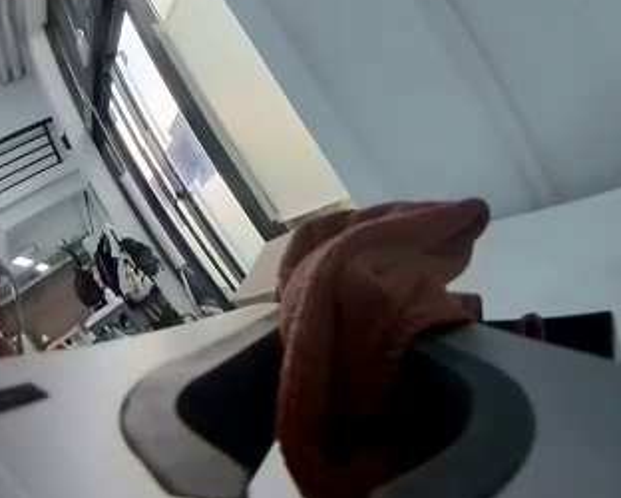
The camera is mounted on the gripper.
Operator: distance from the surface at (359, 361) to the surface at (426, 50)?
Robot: It's about 0.46 metres.
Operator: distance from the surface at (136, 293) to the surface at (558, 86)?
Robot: It's about 3.38 metres.
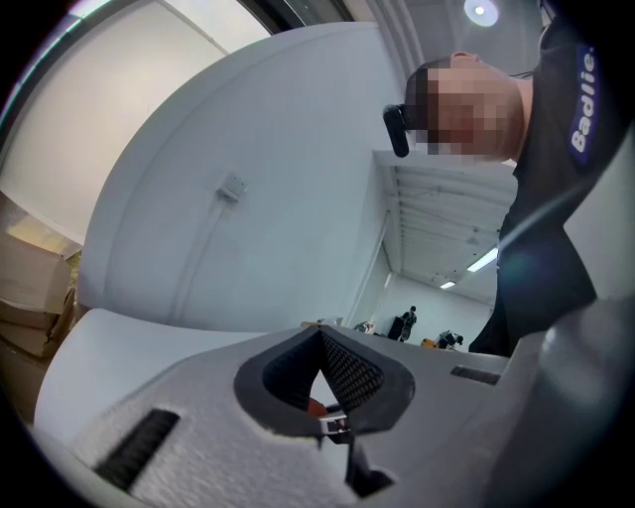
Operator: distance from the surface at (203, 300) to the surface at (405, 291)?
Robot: It's about 4.75 metres.
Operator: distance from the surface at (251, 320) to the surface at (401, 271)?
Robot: It's about 4.33 metres.
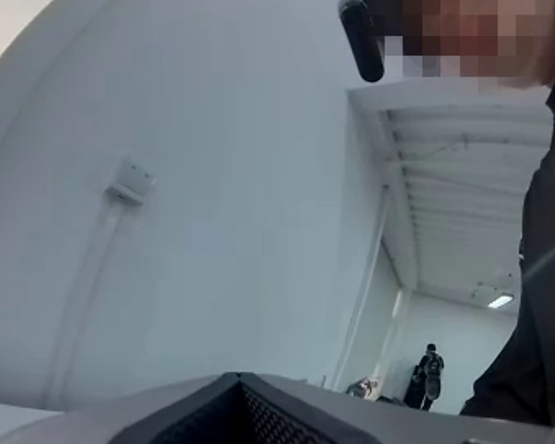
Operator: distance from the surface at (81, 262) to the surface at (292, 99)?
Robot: It's about 0.92 metres.
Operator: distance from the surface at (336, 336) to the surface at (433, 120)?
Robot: It's about 1.59 metres.
